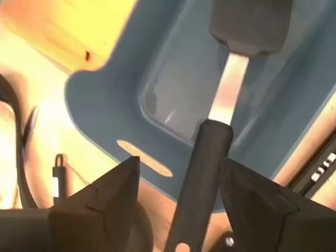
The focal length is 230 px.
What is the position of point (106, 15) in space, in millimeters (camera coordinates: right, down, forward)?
(-87, -155, 316)

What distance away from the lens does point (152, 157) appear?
21.1 centimetres

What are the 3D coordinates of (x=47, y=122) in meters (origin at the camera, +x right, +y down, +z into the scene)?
(-0.189, -0.005, 0.348)

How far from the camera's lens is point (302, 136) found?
14.6 centimetres

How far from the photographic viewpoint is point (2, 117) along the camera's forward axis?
37.3cm

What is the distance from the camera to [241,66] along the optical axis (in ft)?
0.58

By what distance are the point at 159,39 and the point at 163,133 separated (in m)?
0.12

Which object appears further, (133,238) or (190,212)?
(133,238)

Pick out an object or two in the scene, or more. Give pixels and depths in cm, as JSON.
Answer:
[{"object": "black spatula", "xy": [246, 28], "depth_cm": 17.9}]

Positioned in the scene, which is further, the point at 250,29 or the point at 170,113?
the point at 170,113

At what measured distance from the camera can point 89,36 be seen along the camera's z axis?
1.064 feet

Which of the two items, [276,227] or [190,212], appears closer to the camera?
[276,227]

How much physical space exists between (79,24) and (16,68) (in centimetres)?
13.5

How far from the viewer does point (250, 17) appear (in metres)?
0.18

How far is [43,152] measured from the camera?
1.150 ft

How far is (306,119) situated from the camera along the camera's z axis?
0.15m

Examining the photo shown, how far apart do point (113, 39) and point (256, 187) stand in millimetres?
298

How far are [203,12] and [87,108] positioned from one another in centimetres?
18.4
